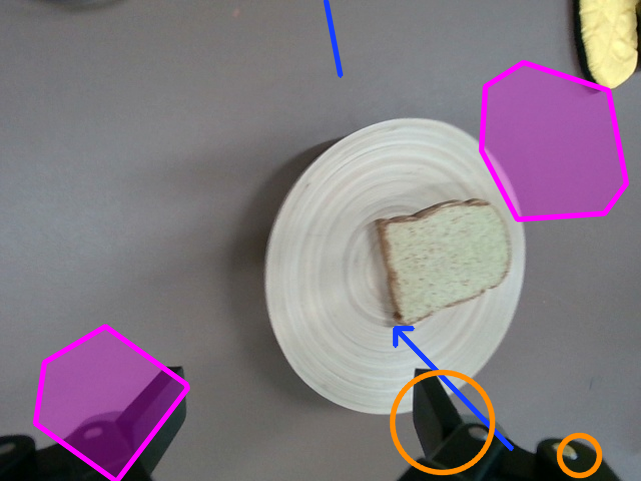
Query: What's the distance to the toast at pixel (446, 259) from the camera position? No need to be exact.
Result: 416 millimetres
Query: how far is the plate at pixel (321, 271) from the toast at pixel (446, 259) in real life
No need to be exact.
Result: 139 millimetres
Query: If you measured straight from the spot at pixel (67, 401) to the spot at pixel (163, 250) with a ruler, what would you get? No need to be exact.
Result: 152 millimetres
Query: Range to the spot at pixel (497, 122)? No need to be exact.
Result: 464 millimetres
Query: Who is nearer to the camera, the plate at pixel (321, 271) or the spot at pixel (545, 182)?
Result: the plate at pixel (321, 271)
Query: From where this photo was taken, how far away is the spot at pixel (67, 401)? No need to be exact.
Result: 331 millimetres
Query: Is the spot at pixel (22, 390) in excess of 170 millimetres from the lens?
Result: yes
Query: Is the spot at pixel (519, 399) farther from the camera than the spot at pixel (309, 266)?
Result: yes
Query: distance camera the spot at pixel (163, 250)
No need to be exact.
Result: 346 millimetres
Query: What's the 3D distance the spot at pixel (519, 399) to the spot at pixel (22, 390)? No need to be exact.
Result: 569 millimetres
